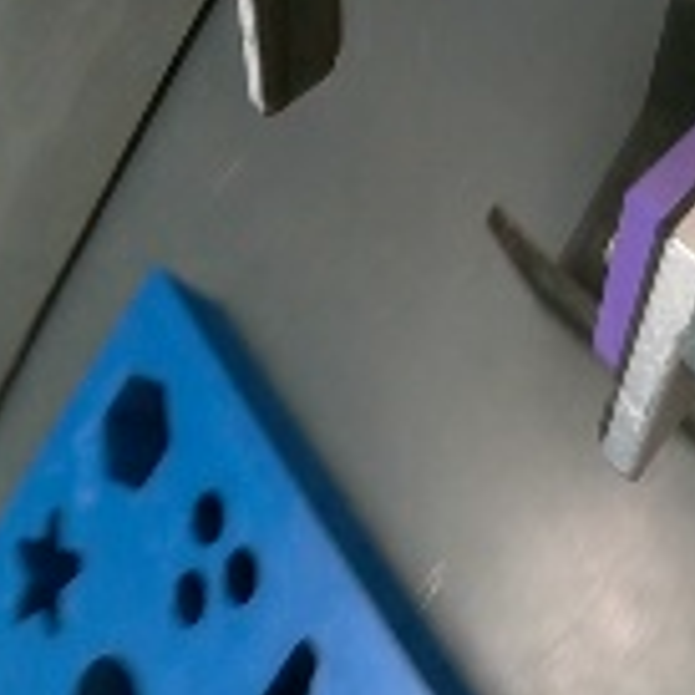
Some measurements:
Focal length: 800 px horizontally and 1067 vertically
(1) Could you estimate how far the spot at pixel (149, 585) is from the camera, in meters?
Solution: 0.352 m
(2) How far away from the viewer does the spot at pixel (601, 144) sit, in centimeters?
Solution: 34.6 cm
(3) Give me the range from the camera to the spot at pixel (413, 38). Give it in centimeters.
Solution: 40.5 cm
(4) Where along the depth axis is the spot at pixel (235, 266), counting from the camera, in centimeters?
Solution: 43.0 cm
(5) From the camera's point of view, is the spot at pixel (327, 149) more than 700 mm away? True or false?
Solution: false
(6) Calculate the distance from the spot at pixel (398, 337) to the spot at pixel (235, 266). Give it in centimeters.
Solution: 10.4 cm
